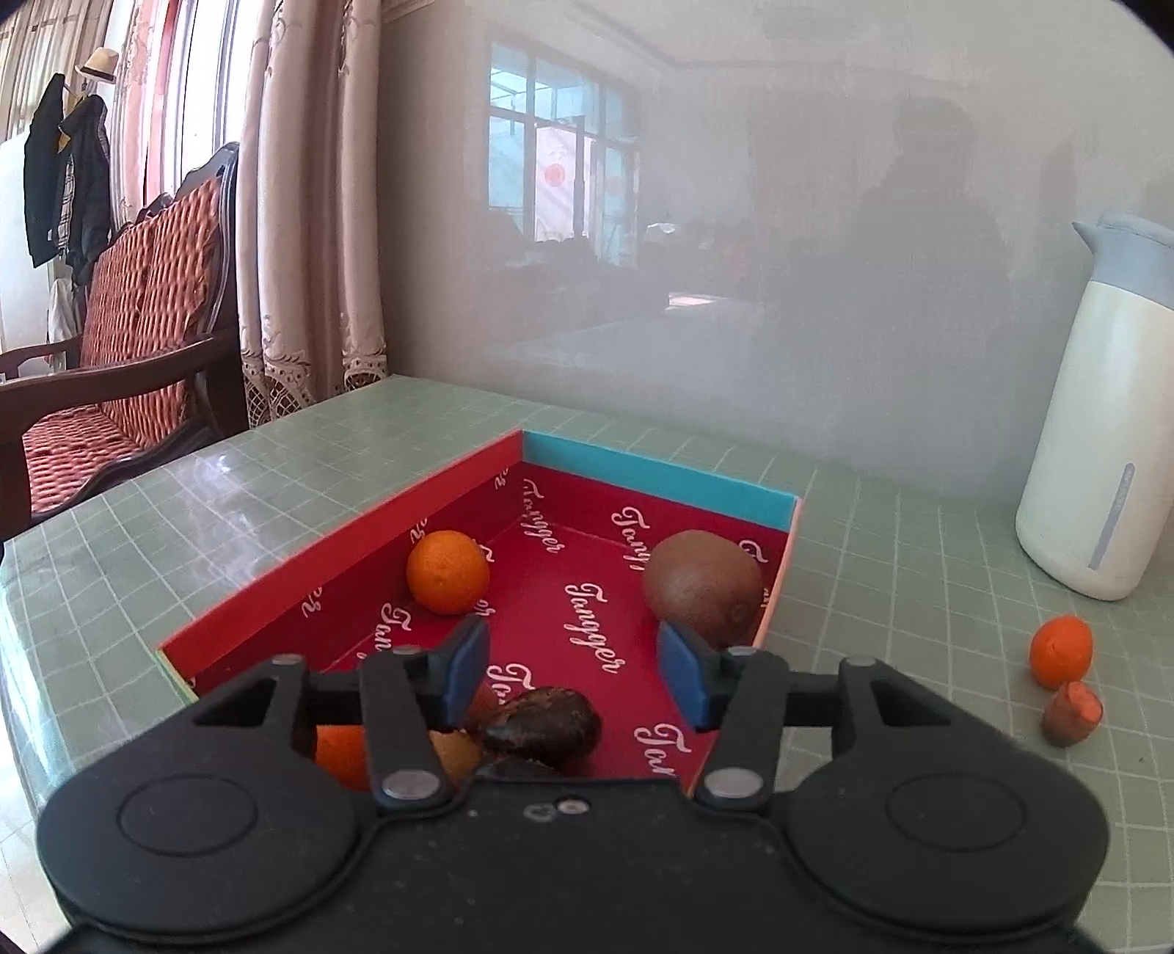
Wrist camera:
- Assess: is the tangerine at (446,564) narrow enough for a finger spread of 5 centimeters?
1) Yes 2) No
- 1) Yes
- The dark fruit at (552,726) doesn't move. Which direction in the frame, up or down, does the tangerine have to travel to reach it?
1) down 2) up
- 1) down
